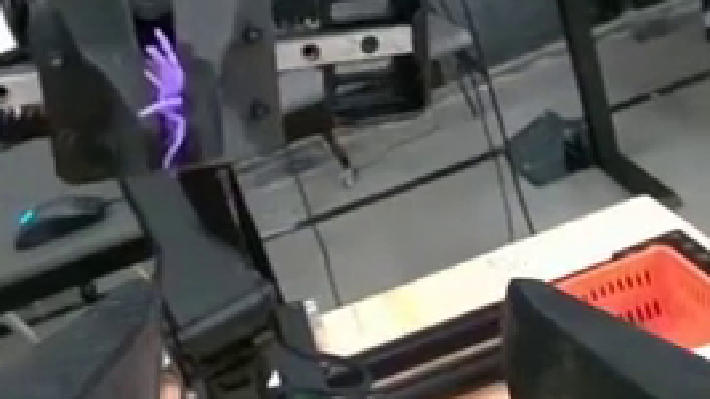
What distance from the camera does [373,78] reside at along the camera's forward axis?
312mm

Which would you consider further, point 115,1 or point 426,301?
point 426,301

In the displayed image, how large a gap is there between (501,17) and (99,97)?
3.473 m

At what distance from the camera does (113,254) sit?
1.026m

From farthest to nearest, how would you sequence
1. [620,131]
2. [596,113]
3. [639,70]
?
[639,70], [620,131], [596,113]

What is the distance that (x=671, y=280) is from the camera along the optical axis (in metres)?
0.674

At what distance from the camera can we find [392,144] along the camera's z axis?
3.459 metres

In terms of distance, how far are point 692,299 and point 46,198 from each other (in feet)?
2.885

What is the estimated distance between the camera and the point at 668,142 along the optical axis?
2837 mm

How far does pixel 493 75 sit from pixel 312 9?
3469 millimetres

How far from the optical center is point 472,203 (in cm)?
280.1

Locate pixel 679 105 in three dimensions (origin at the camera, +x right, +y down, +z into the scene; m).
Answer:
(1.100, -0.328, 3.067)

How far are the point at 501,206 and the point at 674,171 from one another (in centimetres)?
51.0

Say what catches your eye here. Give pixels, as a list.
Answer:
- trinket (168, 89)

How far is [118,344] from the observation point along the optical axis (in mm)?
81

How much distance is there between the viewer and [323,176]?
338.7cm

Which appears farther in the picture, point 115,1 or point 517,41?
point 517,41

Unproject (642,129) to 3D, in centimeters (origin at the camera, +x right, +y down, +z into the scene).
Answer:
(94.9, -24.0, 298.5)
